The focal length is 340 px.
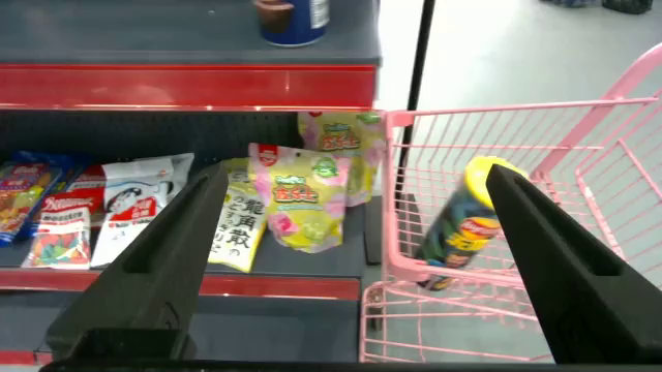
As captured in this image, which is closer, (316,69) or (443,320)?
(316,69)

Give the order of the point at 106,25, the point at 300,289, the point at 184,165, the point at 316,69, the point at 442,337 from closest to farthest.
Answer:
the point at 316,69, the point at 106,25, the point at 300,289, the point at 184,165, the point at 442,337

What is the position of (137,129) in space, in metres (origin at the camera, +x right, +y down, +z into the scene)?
(-0.424, -0.128, 0.754)

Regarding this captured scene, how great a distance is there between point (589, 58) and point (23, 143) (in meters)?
3.015

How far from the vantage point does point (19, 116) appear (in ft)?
2.455

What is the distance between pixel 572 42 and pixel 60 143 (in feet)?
9.894

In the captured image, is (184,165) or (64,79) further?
(184,165)

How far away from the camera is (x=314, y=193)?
0.563 metres

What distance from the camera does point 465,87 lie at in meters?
2.130

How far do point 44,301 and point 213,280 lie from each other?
74.7 cm

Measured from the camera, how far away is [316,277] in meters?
0.626

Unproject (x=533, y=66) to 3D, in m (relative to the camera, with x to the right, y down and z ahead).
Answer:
(1.367, -0.805, 2.246)

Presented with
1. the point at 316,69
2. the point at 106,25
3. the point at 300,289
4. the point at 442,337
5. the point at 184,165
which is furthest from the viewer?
the point at 442,337

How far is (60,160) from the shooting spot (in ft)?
2.595

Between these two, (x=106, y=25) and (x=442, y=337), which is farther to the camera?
(x=442, y=337)

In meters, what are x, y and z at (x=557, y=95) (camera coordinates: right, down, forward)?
(1.401, -0.561, 2.061)

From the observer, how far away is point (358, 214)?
2.368 ft

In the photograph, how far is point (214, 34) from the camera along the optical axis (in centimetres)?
33.3

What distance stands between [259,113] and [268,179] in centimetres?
19.8

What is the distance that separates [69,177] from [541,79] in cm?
250.3

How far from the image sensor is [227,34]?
0.333 meters

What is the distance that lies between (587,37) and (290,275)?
295.7cm

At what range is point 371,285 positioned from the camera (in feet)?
3.309
